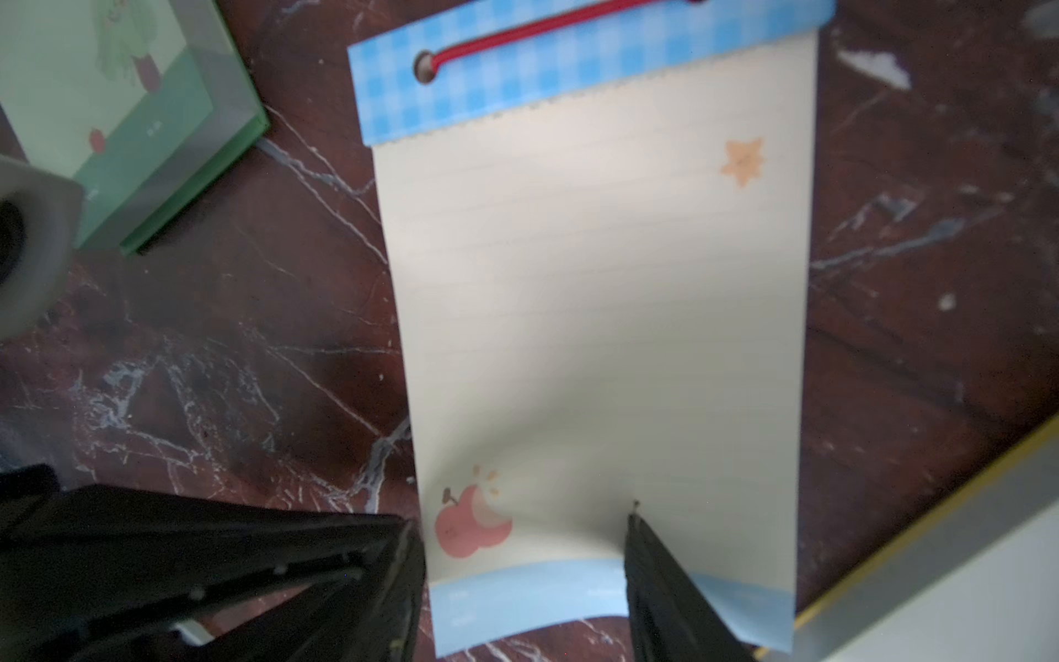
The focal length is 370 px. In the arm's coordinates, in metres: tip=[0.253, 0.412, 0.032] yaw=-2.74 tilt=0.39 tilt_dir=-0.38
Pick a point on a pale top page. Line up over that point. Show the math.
Pale top page: at (597, 228)
Where the gripper would land: (531, 514)
Offset right in the image ≈ 0.015 m
Offset up in the image ≈ 0.072 m
Image right, in the arm's axes = (cos(yaw), sin(yaw)) = (cos(-2.74), sin(-2.74)) = (-0.920, -0.391)
Image up, in the arm's axes = (-sin(yaw), cos(yaw)) = (0.391, -0.920)
Move = offset right · image right + offset up · image up = 0.015 · (-0.920, -0.391) + 0.072 · (0.391, -0.920) = (0.014, -0.072) m
New position = tip + move = (0.253, 0.412) + (0.014, -0.072) = (0.267, 0.340) m
Distance to move = √(0.014² + (-0.072)²) = 0.073 m
Lined up already (within 0.02 m)? 0.073 ≥ 0.02, so no
